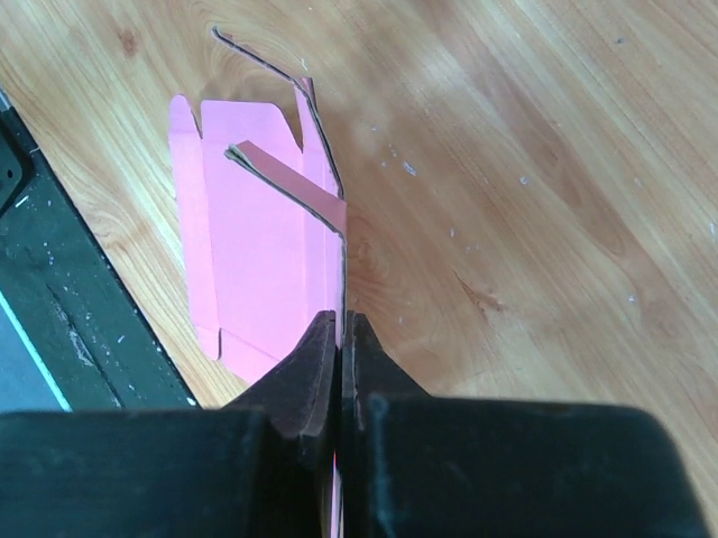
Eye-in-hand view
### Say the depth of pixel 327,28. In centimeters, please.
24.0 centimeters

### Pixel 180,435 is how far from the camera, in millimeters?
33 millimeters

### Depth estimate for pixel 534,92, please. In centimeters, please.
21.1 centimeters

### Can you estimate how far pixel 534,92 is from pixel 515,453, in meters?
0.209 meters

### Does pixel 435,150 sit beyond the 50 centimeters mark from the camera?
no

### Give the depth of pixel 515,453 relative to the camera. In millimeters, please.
33 millimeters

